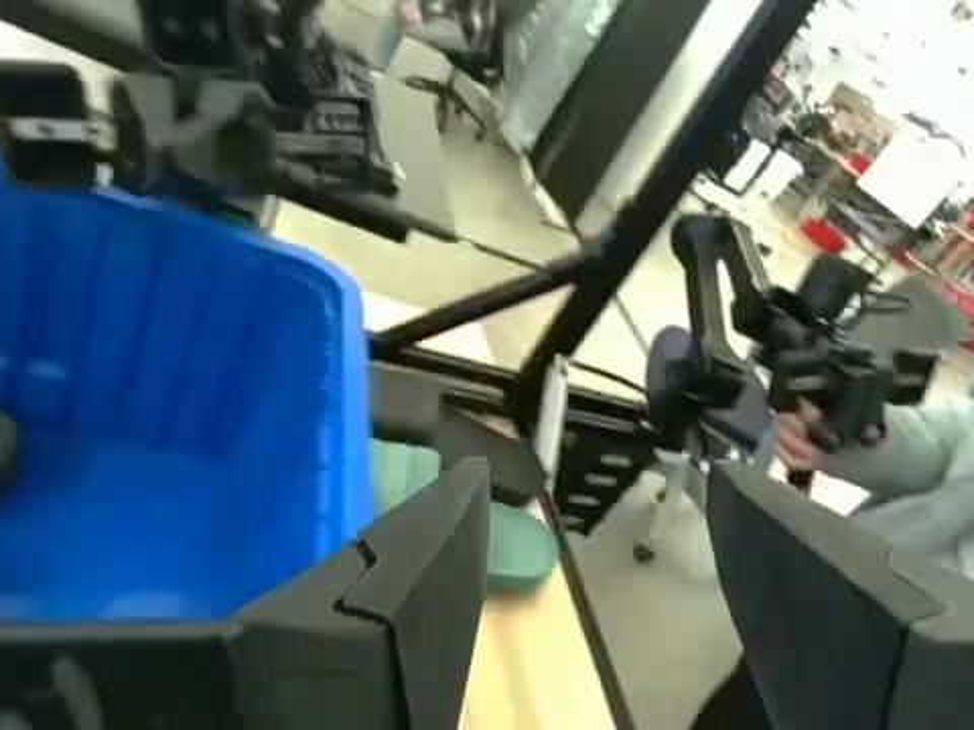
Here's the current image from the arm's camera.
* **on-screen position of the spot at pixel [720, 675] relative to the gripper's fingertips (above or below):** Below.
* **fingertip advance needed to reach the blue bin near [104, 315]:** 12 inches.
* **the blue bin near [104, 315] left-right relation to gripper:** Left.
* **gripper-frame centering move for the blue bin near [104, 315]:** Left 12 inches; down 2 inches.
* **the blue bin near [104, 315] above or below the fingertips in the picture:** Above.
